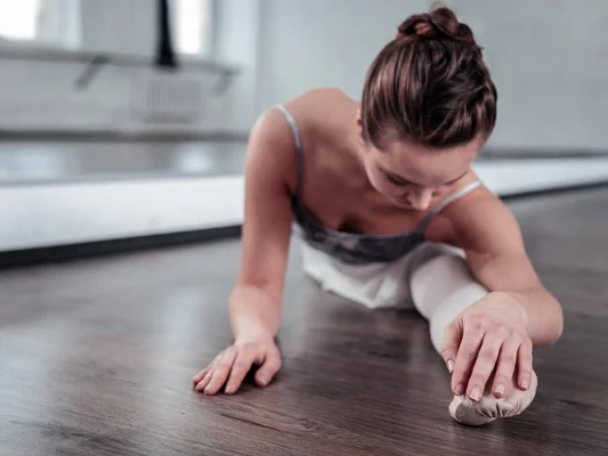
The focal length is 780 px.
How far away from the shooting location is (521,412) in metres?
0.85

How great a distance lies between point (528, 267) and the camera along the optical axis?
103cm

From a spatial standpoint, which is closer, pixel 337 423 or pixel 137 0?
pixel 337 423

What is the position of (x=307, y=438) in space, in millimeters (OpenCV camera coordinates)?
(3, 207, 771)

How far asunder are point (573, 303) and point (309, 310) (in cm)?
51

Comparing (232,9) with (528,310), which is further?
(232,9)

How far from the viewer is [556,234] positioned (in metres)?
2.49

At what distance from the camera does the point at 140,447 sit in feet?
2.41

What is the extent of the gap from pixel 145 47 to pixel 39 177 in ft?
11.4

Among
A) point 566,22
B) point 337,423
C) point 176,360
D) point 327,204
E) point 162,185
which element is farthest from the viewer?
point 566,22

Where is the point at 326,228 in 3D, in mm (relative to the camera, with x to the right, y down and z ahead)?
(37, 1, 1264)

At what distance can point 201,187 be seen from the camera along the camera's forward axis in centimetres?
220

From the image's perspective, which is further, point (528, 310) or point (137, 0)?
point (137, 0)

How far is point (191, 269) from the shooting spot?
171 cm

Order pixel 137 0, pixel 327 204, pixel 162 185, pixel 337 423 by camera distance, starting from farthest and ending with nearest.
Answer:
pixel 137 0 → pixel 162 185 → pixel 327 204 → pixel 337 423

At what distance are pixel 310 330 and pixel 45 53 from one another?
12.9 feet

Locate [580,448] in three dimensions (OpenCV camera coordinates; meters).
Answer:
(0.27, 0.22, 0.77)

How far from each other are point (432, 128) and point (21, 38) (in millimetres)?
4094

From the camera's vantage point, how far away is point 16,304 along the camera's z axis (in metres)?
1.31

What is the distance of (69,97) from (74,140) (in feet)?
3.05

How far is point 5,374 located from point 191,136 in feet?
14.4

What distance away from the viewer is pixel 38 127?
15.2 feet

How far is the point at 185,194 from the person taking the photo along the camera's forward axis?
215 cm
